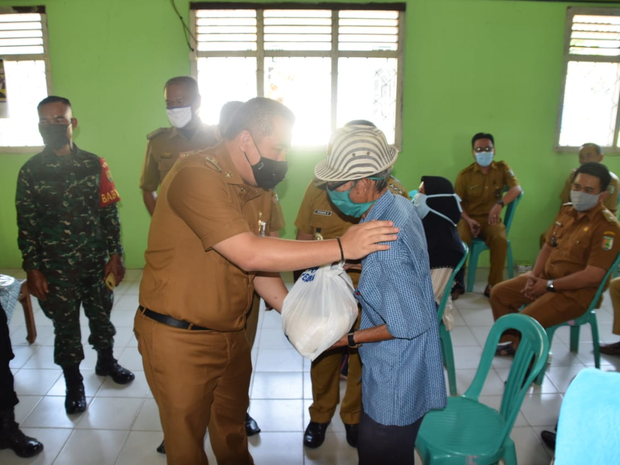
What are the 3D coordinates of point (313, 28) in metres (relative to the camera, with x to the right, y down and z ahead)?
(0.03, -2.08, 4.82)

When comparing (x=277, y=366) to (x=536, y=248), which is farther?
(x=536, y=248)

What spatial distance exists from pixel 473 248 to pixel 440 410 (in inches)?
129

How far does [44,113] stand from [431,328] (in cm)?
236

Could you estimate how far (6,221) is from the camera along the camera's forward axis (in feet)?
16.9

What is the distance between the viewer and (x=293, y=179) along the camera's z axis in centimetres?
512

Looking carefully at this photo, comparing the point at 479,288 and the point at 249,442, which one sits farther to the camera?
the point at 479,288

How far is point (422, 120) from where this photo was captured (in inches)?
200

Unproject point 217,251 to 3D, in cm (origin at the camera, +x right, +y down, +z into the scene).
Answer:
(-29, 6, 148)

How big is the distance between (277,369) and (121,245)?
1.32 meters

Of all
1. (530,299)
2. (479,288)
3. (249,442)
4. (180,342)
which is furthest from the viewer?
(479,288)

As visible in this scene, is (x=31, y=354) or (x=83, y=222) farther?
(x=31, y=354)

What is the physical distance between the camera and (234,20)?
15.7 feet

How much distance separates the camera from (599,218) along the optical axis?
291cm

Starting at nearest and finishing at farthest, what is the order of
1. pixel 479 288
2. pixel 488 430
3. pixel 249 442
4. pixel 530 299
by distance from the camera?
pixel 488 430, pixel 249 442, pixel 530 299, pixel 479 288

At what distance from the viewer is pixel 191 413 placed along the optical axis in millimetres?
1638

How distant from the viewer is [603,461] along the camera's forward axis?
448 mm

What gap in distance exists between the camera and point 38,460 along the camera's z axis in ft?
7.72

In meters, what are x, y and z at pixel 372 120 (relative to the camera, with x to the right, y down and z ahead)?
(0.67, -1.20, 5.06)

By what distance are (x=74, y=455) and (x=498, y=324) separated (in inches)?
85.4

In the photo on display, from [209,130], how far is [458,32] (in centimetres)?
309

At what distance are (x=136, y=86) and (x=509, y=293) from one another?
13.4ft

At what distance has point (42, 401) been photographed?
286 cm
